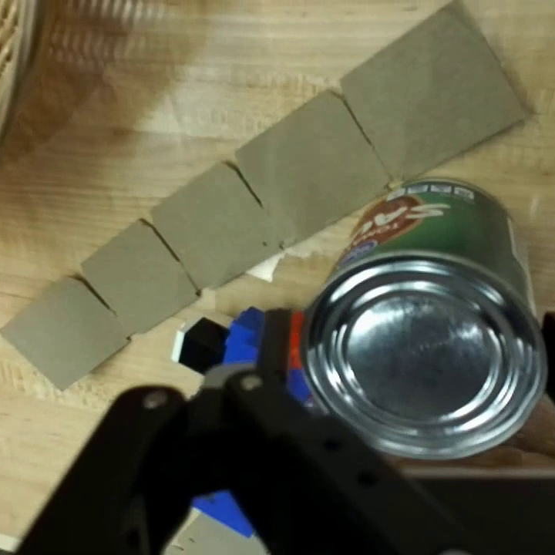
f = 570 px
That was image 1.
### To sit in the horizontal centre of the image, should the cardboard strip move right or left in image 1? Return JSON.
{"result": "left"}

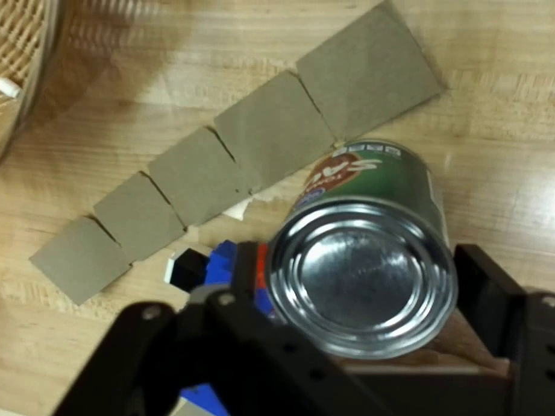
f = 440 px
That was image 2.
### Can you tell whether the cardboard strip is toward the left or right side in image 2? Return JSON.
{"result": "right"}

